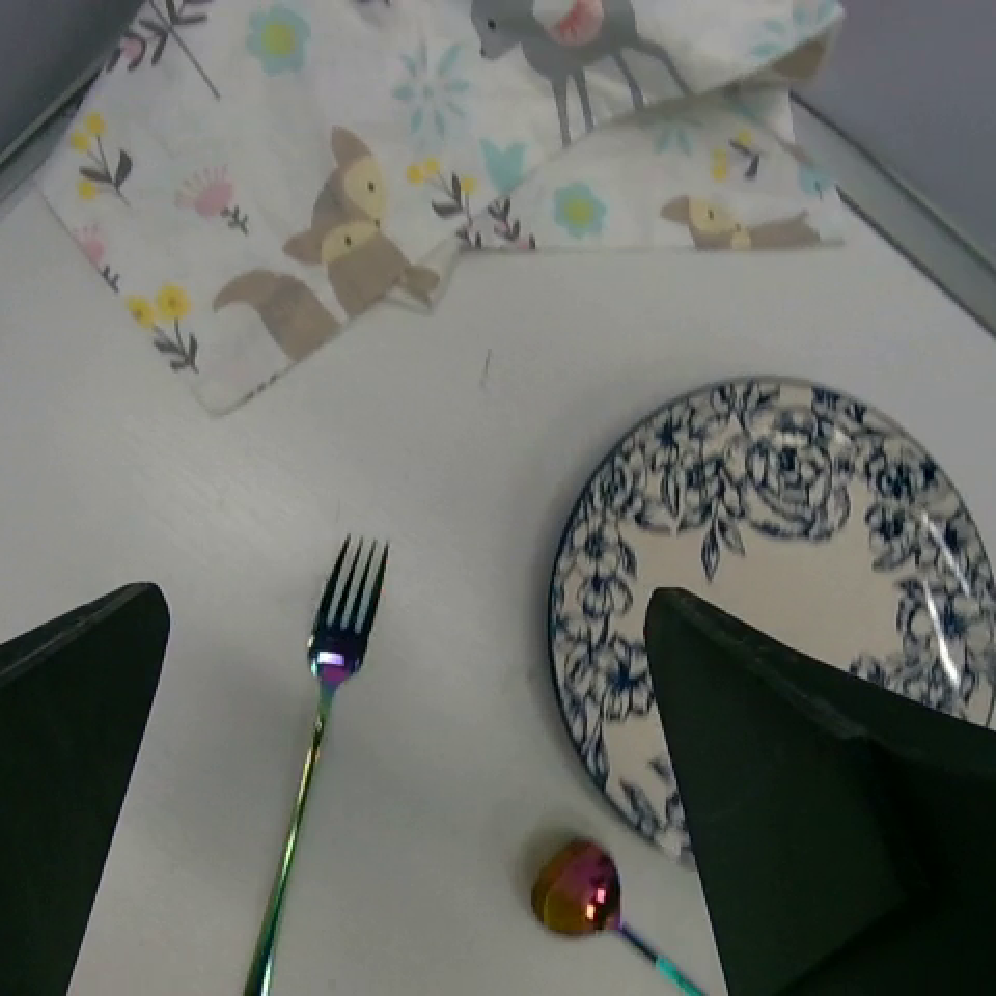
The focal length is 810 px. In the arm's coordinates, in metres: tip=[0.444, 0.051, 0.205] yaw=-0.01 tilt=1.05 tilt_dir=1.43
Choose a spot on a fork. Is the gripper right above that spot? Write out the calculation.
Fork: pixel (324, 725)
Where the gripper would land: (316, 622)
Gap right in the picture ≈ 0.005 m
Gap up in the picture ≈ -0.041 m
Picture right, in the arm's axes = (cos(yaw), sin(yaw)) = (cos(-0.01), sin(-0.01)) = (1.000, -0.010)
Picture up, in the arm's axes = (-sin(yaw), cos(yaw)) = (0.010, 1.000)
Move = gap right * picture right + gap up * picture up = 0.005 * (1.000, -0.010) + (-0.041) * (0.010, 1.000) = (0.005, -0.041) m
Goal = tip + move = (0.444, 0.051) + (0.005, -0.041) = (0.449, 0.010) m
Distance to move = sqrt(0.005^2 + (-0.041)^2) = 0.041 m
Lined up (within 0.02 m)? 0.041 >= 0.02, so no
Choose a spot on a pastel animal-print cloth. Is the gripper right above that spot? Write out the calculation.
Pastel animal-print cloth: pixel (401, 185)
Where the gripper would land: (316, 622)
Gap right in the picture ≈ 0.030 m
Gap up in the picture ≈ 0.191 m
Picture right, in the arm's axes = (cos(yaw), sin(yaw)) = (cos(-0.01), sin(-0.01)) = (1.000, -0.010)
Picture up, in the arm's axes = (-sin(yaw), cos(yaw)) = (0.010, 1.000)
Move = gap right * picture right + gap up * picture up = 0.030 * (1.000, -0.010) + 0.191 * (0.010, 1.000) = (0.032, 0.191) m
Goal = tip + move = (0.444, 0.051) + (0.032, 0.191) = (0.476, 0.242) m
Distance to move = sqrt(0.032^2 + 0.191^2) = 0.194 m
Lined up (within 0.02 m)? 0.194 >= 0.02, so no
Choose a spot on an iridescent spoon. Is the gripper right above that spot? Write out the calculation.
Iridescent spoon: pixel (582, 893)
Where the gripper would land: (316, 622)
Gap right in the picture ≈ 0.105 m
Gap up in the picture ≈ -0.105 m
Picture right, in the arm's axes = (cos(yaw), sin(yaw)) = (cos(-0.01), sin(-0.01)) = (1.000, -0.010)
Picture up, in the arm's axes = (-sin(yaw), cos(yaw)) = (0.010, 1.000)
Move = gap right * picture right + gap up * picture up = 0.105 * (1.000, -0.010) + (-0.105) * (0.010, 1.000) = (0.104, -0.106) m
Goal = tip + move = (0.444, 0.051) + (0.104, -0.106) = (0.548, -0.055) m
Distance to move = sqrt(0.104^2 + (-0.106)^2) = 0.148 m
Lined up (within 0.02 m)? 0.148 >= 0.02, so no
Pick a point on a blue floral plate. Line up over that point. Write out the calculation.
Blue floral plate: pixel (779, 602)
Where the gripper would land: (316, 622)
Gap right in the picture ≈ 0.209 m
Gap up in the picture ≈ 0.011 m
Picture right, in the arm's axes = (cos(yaw), sin(yaw)) = (cos(-0.01), sin(-0.01)) = (1.000, -0.010)
Picture up, in the arm's axes = (-sin(yaw), cos(yaw)) = (0.010, 1.000)
Move = gap right * picture right + gap up * picture up = 0.209 * (1.000, -0.010) + 0.011 * (0.010, 1.000) = (0.209, 0.009) m
Goal = tip + move = (0.444, 0.051) + (0.209, 0.009) = (0.653, 0.060) m
Distance to move = sqrt(0.209^2 + 0.009^2) = 0.209 m
Lined up already (within 0.02 m)? 0.209 >= 0.02, so no
